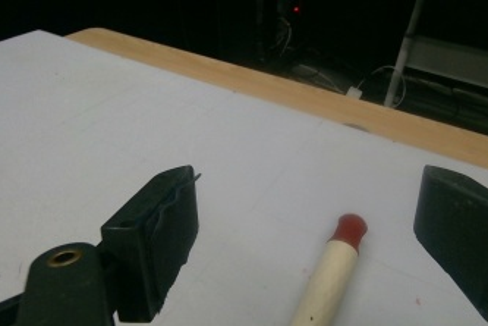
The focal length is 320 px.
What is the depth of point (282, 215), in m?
0.257
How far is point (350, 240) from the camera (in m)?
0.213
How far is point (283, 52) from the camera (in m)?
1.819
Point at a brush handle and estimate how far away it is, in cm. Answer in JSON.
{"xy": [330, 279], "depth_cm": 19.1}
